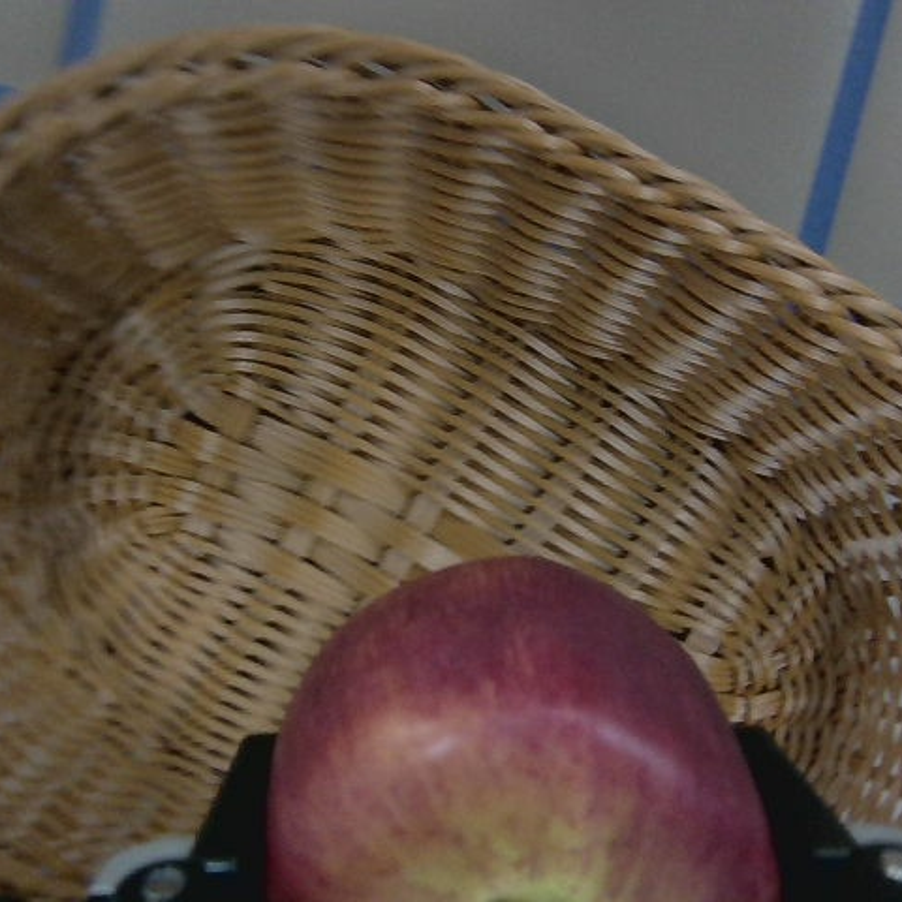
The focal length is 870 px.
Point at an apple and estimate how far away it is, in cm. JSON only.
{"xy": [500, 737], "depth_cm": 11.8}
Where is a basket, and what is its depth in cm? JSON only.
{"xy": [267, 324], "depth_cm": 25.8}
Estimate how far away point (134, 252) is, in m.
0.239
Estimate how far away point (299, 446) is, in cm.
26.2
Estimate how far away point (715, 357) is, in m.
0.246
